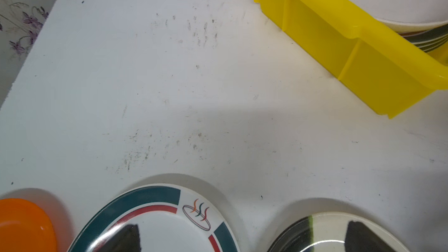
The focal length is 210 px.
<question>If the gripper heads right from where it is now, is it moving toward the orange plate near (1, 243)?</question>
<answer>No</answer>
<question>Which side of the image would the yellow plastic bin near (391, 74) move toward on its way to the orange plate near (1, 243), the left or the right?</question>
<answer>Left</answer>
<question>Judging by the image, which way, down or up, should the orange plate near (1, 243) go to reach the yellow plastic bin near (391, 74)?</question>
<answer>Up</answer>
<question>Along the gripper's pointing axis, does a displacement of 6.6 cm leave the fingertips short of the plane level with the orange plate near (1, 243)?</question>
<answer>Yes</answer>
